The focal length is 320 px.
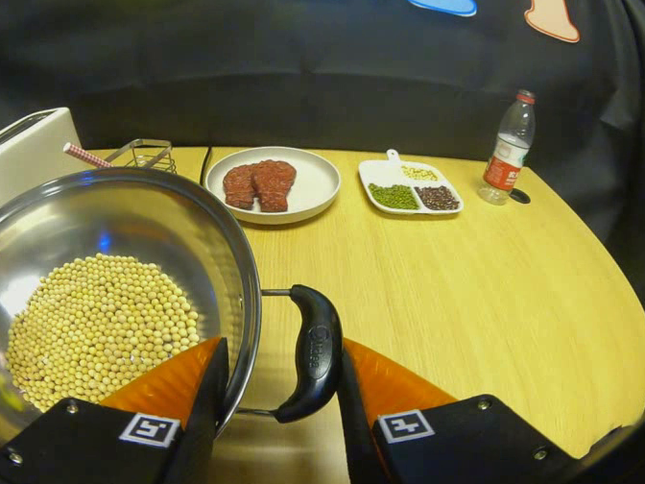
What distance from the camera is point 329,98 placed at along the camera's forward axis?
523 millimetres

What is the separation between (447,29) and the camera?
0.418m

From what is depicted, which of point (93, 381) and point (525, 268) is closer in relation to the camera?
point (93, 381)

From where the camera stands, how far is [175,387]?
9.4 centimetres

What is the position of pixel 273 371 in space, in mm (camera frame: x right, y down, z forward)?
(-40, 134, 256)

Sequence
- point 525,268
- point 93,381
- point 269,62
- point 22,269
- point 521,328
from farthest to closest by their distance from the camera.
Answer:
point 269,62
point 525,268
point 521,328
point 22,269
point 93,381

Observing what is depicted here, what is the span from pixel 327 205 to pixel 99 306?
1.047ft

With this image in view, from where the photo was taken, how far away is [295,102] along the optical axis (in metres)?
0.525

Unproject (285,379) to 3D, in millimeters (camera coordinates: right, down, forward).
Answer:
(-28, 140, 250)

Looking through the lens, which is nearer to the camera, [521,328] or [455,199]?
[521,328]

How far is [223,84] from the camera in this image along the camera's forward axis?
485 mm

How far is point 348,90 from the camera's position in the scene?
1.683ft

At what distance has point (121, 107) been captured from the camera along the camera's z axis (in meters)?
0.487

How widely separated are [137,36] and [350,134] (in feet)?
1.605

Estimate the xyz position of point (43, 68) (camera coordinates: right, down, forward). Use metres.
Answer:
(-0.612, -0.434, 0.366)

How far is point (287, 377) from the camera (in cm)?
25.1

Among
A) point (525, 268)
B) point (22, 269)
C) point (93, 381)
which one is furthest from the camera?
point (525, 268)

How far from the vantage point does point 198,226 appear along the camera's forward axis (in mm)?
206

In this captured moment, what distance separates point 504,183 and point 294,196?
36.9 centimetres

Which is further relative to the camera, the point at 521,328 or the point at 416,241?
the point at 416,241

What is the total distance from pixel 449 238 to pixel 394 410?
14.72 inches

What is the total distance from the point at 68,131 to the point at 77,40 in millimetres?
279

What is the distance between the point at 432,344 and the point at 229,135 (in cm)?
54.6
